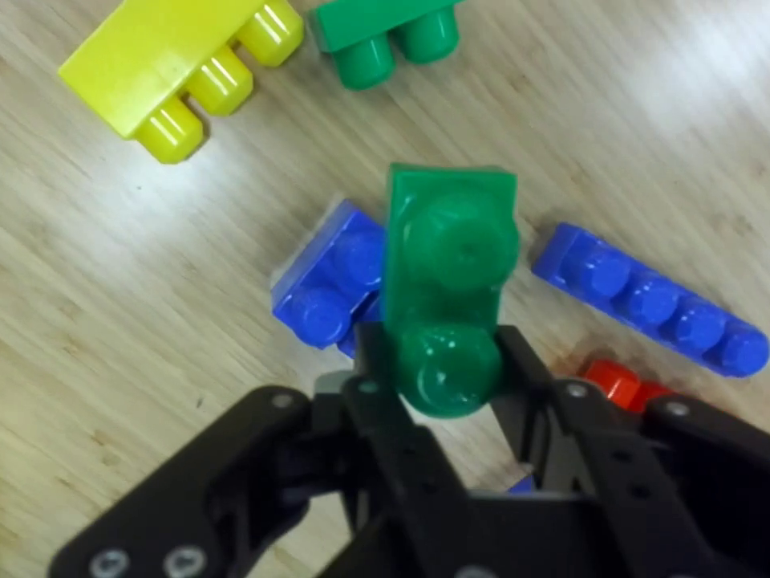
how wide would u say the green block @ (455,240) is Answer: Roughly 31 mm
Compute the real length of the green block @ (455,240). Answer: Roughly 63 mm
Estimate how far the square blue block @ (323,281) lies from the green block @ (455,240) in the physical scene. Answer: Roughly 131 mm
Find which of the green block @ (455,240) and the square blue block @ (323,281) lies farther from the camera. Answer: The square blue block
